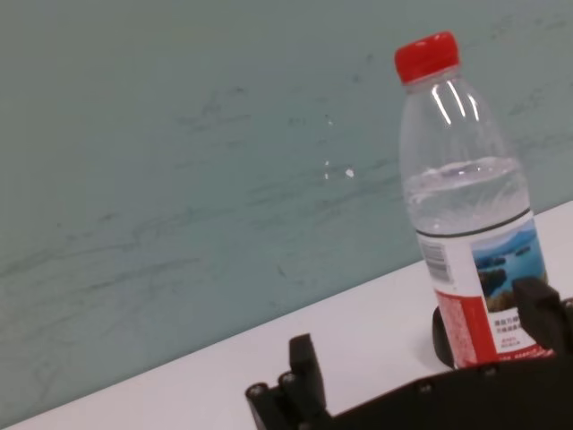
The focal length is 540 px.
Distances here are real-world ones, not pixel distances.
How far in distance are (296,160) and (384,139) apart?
10.2 centimetres

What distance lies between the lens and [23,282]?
513 mm

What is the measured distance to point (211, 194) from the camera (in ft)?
1.791

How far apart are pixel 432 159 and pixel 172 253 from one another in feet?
1.081

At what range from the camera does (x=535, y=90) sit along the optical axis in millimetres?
625

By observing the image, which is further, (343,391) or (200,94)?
(200,94)

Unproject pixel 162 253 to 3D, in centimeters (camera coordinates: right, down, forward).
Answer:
(-13.1, 2.9, 54.2)

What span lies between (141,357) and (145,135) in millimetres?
224

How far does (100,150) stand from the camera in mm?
512

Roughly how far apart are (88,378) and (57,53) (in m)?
0.312

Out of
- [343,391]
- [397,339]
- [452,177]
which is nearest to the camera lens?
[452,177]

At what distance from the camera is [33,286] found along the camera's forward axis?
515 mm

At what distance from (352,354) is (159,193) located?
0.792 ft

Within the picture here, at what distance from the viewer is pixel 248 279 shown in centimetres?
57.0

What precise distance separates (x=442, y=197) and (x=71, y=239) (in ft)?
1.226

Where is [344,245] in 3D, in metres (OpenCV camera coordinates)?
(0.057, 0.023, 0.593)

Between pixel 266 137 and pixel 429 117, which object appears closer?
pixel 429 117

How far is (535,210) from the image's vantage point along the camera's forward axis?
651 millimetres

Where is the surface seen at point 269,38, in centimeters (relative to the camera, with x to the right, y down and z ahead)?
(-2.3, -18.5, 53.7)

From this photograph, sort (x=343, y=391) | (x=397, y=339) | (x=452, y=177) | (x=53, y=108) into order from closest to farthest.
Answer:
(x=452, y=177) → (x=343, y=391) → (x=397, y=339) → (x=53, y=108)

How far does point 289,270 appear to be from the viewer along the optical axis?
0.581 metres

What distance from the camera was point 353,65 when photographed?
1.849 feet

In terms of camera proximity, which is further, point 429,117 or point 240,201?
point 240,201
